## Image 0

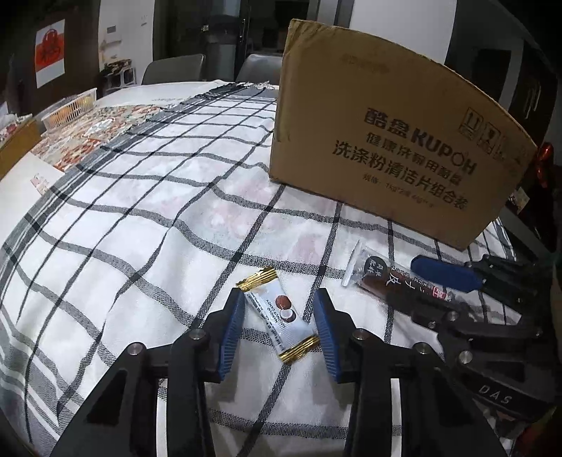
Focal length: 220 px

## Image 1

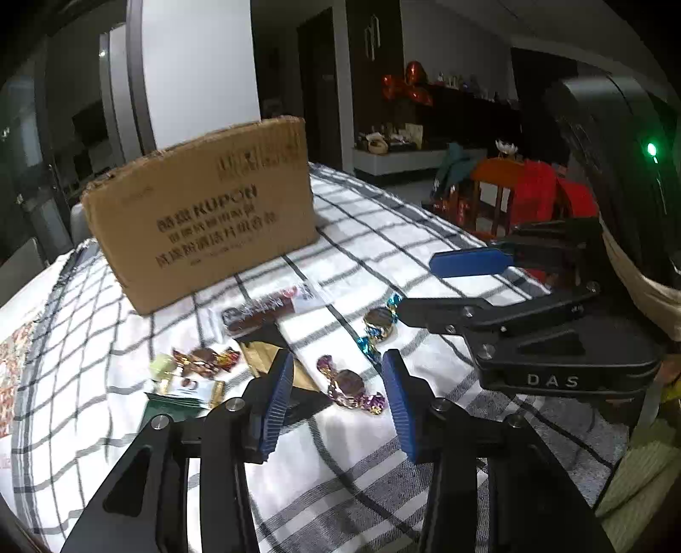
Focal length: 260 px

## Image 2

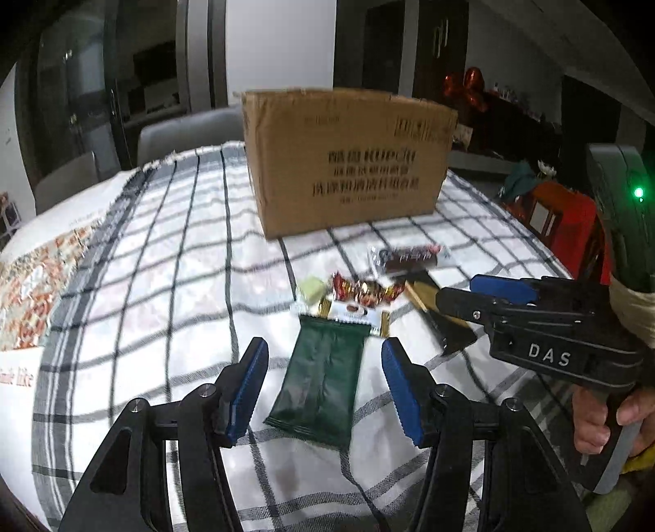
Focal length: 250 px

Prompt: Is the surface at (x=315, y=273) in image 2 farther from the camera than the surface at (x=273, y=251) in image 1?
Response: No

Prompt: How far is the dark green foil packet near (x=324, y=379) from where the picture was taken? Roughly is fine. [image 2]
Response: Approx. 156 mm

